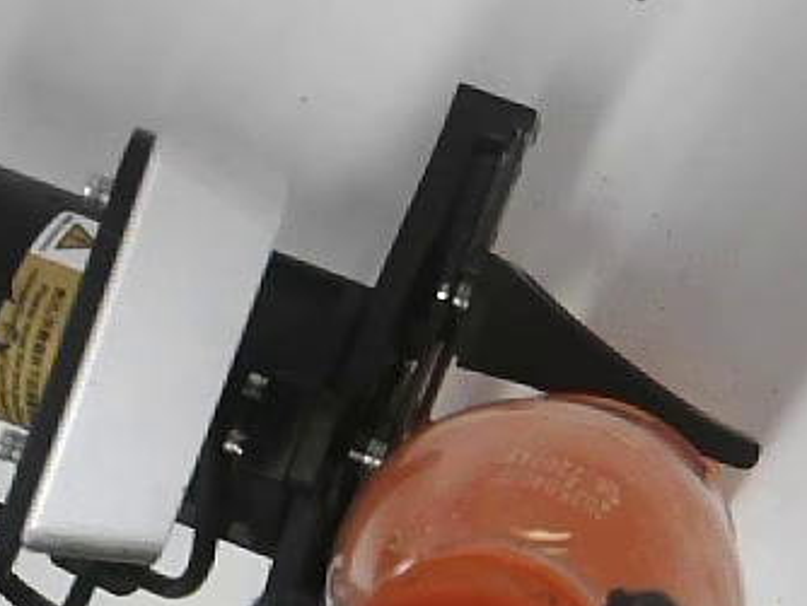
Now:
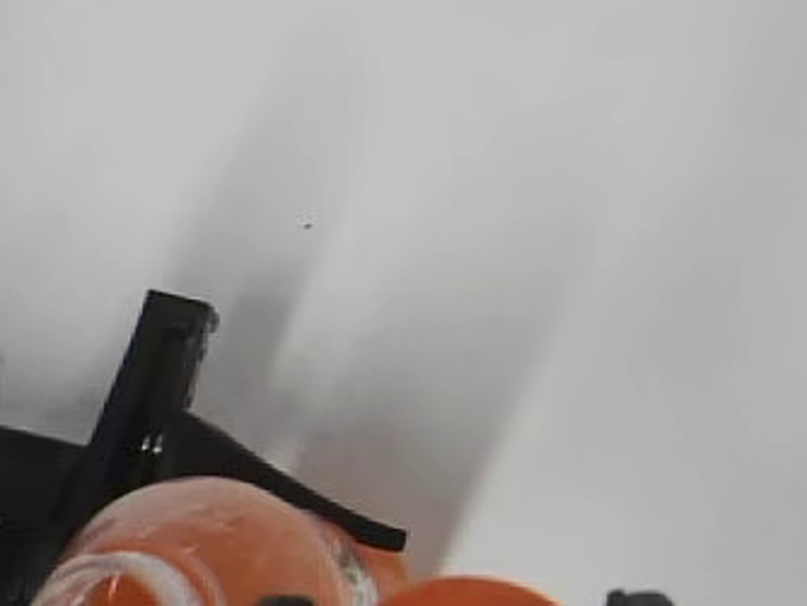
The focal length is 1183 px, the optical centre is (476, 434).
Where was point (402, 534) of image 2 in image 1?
[754, 447]
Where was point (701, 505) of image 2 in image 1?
out of view
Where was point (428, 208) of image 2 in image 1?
out of view
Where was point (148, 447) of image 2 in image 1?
[447, 297]
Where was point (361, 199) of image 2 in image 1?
out of view
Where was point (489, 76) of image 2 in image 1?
out of view
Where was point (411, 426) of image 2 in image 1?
[741, 279]
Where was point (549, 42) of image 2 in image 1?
out of view
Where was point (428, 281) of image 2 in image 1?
[793, 91]
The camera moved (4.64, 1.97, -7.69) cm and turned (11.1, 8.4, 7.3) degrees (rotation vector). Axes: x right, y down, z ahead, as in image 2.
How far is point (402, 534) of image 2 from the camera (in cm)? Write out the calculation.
In image 1: (754, 447)
Lens distortion: small
With the camera's turn undone = (754, 447) rotated by (-11.1, -8.4, -7.3) degrees = (593, 652)
Shift in x = 593 - 402 = 191 px
Pixels from centre = 593 - 476 = 117 px
Depth = (focal length * move right - pixels from centre * move ahead) / shift = (1183 * 4.64 - 117 * (-7.69)) / 191 = (5489.12 - (-899.73)) / 191 = 6388.85 / 191 = 33.4 cm
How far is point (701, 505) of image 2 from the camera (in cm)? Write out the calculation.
In image 1: out of view, so can't triangulate
Estimated depth ~ 41.6 cm
